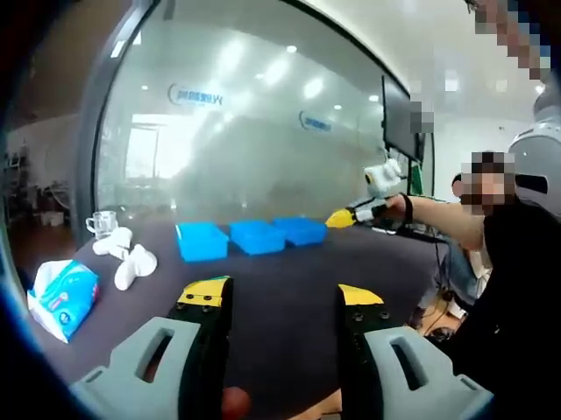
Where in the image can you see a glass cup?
[101,222]

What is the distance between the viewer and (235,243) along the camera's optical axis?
57.1cm

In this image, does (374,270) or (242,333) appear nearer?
(242,333)

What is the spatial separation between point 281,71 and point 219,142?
50.9cm

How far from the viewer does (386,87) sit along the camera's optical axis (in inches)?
26.21

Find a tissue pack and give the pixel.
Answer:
(61, 293)

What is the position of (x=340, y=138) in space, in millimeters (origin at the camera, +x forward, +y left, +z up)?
(1040, -331, 404)

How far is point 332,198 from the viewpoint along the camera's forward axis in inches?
41.74

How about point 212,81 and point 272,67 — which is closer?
point 212,81

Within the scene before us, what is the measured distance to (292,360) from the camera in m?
0.16

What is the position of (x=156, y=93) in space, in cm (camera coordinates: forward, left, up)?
(51.3, 52.4, 45.6)

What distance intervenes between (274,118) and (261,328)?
2.719 ft

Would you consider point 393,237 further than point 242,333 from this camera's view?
Yes

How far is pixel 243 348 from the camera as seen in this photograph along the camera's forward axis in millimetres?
174

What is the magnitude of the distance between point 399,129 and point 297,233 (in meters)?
0.73

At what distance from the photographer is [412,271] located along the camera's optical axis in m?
0.39

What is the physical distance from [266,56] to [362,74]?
2.773 ft

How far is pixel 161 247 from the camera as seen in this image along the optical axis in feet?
1.50

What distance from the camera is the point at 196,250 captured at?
38.4 cm
